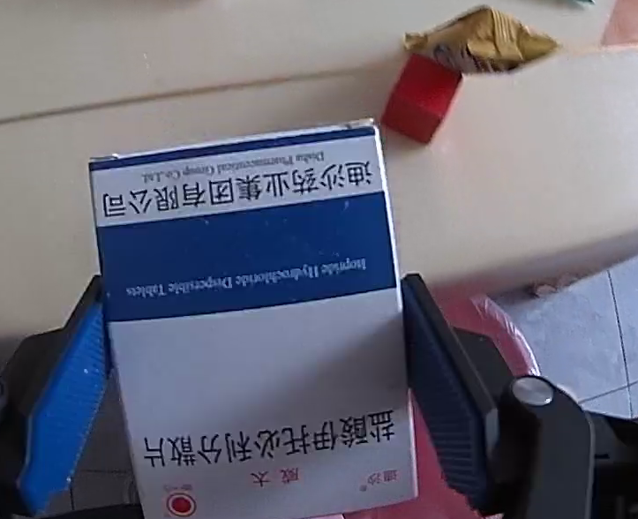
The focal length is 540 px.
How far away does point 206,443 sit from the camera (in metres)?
0.108

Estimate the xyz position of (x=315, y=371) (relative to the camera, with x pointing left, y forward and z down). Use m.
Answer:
(0.000, 0.109, 0.023)

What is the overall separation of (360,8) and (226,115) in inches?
4.09

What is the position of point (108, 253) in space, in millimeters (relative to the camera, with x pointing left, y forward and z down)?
(42, 103, 0)

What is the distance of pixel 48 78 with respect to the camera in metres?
0.262

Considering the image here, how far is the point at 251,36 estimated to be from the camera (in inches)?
10.94

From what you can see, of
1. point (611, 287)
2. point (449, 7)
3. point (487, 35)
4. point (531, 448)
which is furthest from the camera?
point (611, 287)

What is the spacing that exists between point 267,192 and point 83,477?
26.81 inches

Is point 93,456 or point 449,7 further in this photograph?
point 93,456

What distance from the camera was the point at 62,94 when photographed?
0.855 ft

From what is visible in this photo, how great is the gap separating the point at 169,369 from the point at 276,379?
0.021 m

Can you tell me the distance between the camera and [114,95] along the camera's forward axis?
0.263 m

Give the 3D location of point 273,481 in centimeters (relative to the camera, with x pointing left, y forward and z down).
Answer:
(0.9, 11.0, 4.8)

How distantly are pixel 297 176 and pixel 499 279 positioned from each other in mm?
193

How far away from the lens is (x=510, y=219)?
0.266m

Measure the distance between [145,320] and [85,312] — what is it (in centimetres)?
1.2

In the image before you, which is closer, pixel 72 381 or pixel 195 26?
pixel 72 381

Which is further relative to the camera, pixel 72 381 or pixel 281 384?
pixel 281 384

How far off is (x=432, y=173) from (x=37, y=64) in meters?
0.227

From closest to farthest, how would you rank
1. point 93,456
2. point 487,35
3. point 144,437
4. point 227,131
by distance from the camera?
point 144,437, point 487,35, point 227,131, point 93,456

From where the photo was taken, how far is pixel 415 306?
0.356 ft

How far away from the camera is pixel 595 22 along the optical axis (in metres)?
0.304

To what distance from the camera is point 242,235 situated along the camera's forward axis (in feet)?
0.345
